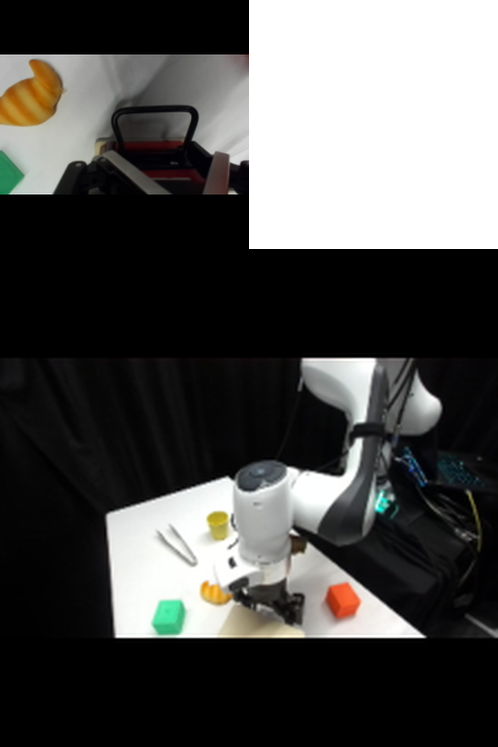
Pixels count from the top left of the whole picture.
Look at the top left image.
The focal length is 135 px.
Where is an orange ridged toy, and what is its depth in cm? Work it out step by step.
Location: (30, 95)
Opposite edges: (11, 125), (55, 70)
Span in the image = √((55 - 11)² + (125 - 70)²) = 70 px
Physical span ≈ 9.0 cm
Depth = focal length × physical span / span in the image = 135 × 9.0 / 70 = 17.4 cm
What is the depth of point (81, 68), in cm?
17.6
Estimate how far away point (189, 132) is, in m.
0.16
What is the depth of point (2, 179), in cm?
19.6
